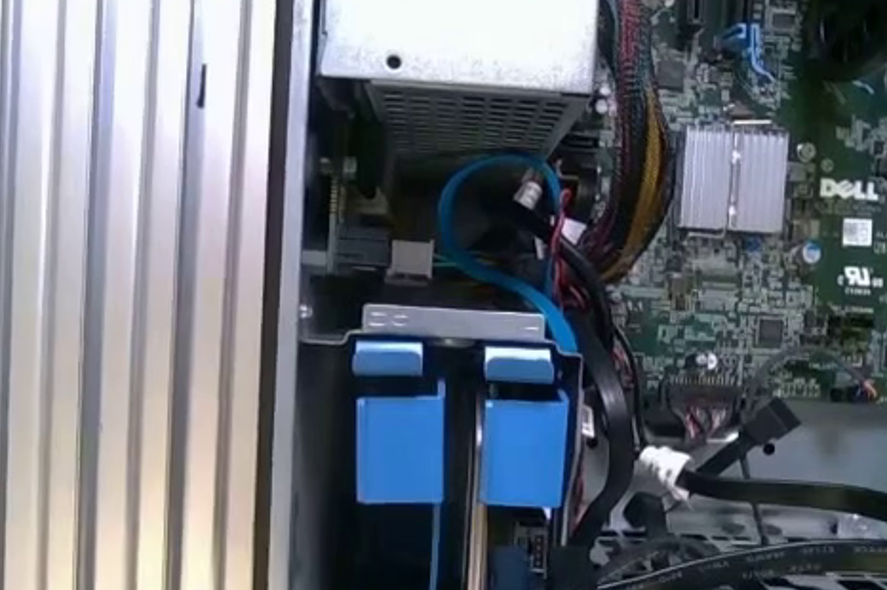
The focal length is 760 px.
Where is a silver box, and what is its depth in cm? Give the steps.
Position in the image: (731, 166)
Opposite edges: (729, 232), (734, 127)
Apparent size = √((734 - 729)² + (232 - 127)²) = 105 px
Physical size ≈ 4.3 cm
Distance = focal length × physical size / apparent size = 760 × 4.3 / 105 = 31.1 cm
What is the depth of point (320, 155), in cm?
18.7
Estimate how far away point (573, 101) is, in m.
0.176
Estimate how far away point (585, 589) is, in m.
0.135
